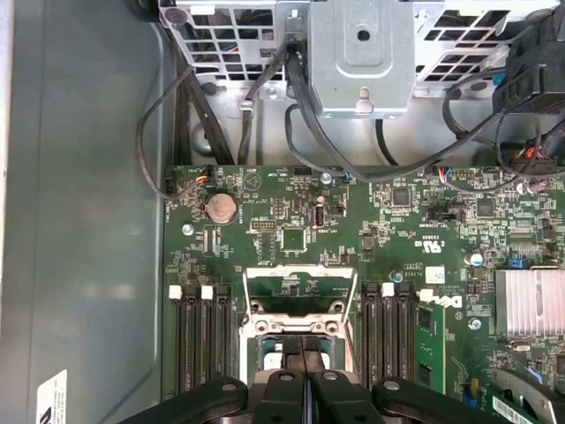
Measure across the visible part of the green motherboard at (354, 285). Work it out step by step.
Actual size ≈ 22.6 cm
Endpoints: (164, 280), (496, 290)
Size in the image = √((496 - 164)² + (290 - 280)²) = 332 px
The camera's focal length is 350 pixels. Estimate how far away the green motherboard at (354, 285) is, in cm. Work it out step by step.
Distance = focal length × actual size / size in the image = 350 × 22.6 / 332 = 23.8 cm
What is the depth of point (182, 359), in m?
0.23
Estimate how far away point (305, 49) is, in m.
0.18
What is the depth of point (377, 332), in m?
0.23
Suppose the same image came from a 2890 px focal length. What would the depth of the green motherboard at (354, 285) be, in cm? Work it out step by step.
Distance = focal length × actual size / size in the image = 2890 × 22.6 / 332 = 196.7 cm
